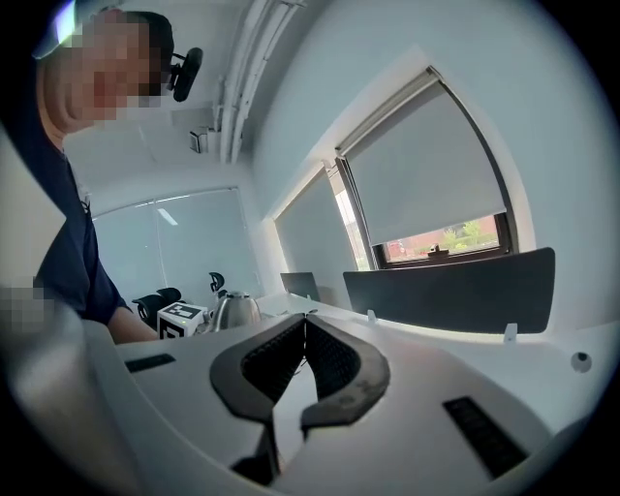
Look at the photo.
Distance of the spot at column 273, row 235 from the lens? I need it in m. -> 2.055 m
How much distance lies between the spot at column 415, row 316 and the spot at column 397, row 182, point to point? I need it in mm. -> 609 mm
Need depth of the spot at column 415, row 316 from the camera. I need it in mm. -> 449 mm
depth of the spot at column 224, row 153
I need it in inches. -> 64.6 in
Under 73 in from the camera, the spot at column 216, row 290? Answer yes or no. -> Yes
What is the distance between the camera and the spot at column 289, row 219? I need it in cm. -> 163.3 cm
